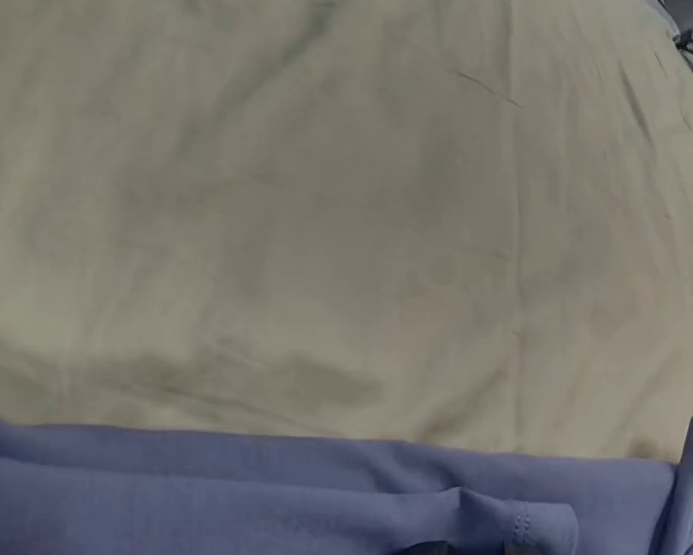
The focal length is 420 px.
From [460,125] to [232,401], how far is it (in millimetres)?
128

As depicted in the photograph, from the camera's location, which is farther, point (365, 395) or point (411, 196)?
point (411, 196)

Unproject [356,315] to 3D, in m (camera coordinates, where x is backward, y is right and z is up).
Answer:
(-0.112, 0.003, -0.010)

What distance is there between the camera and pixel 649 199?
0.685ft

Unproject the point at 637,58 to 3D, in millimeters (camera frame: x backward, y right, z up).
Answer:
(-334, 273, 253)

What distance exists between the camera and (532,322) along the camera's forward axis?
0.437 feet

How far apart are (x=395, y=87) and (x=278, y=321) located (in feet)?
0.326

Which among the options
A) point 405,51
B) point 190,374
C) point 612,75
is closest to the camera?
point 190,374

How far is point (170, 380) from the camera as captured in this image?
3.57 inches

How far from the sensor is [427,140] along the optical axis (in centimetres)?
14.6

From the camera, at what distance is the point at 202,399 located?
93 mm

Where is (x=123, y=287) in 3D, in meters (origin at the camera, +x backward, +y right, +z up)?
(-0.092, -0.053, 0.000)

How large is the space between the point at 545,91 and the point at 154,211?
197 mm

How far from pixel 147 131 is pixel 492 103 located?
13.7cm

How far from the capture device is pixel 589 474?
10.7 centimetres

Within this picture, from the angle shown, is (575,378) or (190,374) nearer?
(190,374)

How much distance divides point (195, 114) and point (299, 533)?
114mm

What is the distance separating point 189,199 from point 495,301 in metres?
0.097

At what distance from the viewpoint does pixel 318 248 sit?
115mm

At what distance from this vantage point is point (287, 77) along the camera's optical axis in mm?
134

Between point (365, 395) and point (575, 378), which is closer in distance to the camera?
point (365, 395)

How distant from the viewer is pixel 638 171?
0.216 metres

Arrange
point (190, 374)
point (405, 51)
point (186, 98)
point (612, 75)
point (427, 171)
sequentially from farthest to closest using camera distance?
point (612, 75) → point (405, 51) → point (427, 171) → point (186, 98) → point (190, 374)
